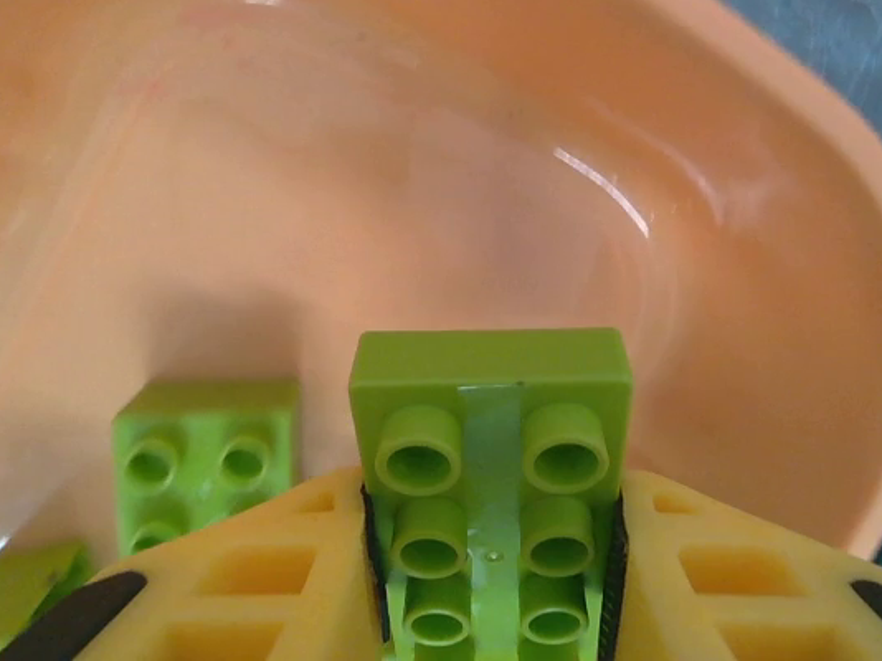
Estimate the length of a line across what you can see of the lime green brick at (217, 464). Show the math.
Actual size: about 3.2 cm
Opposite edges: (116, 470), (297, 461)
Size in the image = sqrt((297 - 116)^2 + (470 - 461)^2) = 181 px
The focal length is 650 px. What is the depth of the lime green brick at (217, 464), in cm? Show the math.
Distance = focal length * actual size / size in the image = 650 * 3.2 / 181 = 11.5 cm
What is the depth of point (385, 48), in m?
0.126
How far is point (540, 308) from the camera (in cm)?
14.7
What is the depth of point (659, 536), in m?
0.071
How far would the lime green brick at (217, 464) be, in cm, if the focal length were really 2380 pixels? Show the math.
Distance = focal length * actual size / size in the image = 2380 * 3.2 / 181 = 42.1 cm
